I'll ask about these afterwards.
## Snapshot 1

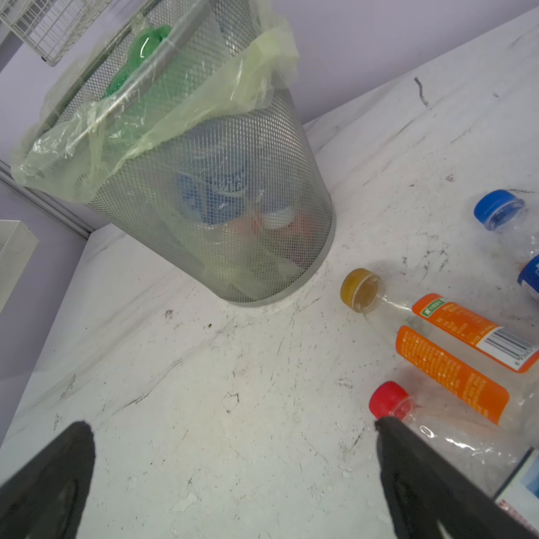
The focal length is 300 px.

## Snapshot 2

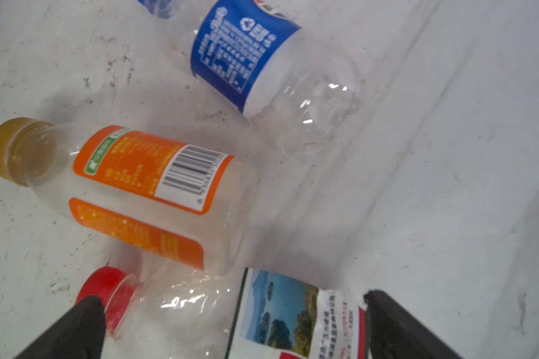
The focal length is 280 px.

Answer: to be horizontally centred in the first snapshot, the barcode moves left.
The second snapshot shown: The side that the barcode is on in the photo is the left.
